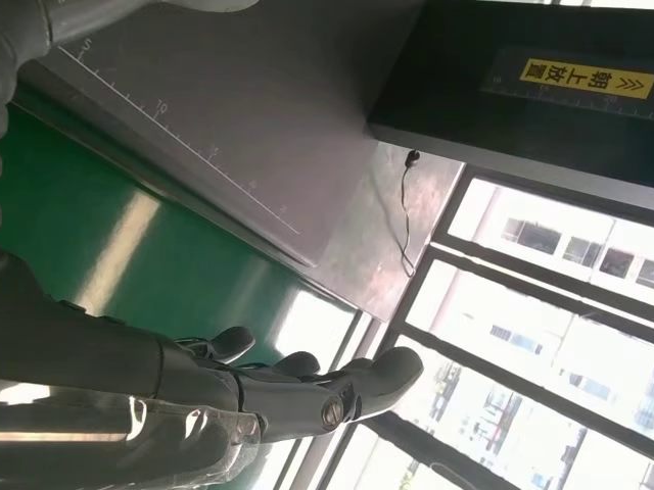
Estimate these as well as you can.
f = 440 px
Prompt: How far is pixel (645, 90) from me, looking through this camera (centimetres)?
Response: about 30.2 cm

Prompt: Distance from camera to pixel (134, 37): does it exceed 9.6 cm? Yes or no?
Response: yes

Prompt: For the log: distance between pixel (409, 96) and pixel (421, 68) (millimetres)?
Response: about 27 mm

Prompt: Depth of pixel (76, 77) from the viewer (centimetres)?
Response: about 18.0 cm

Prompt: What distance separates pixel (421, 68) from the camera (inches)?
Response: about 15.0 in

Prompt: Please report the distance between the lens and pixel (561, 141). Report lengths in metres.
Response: about 0.316 m

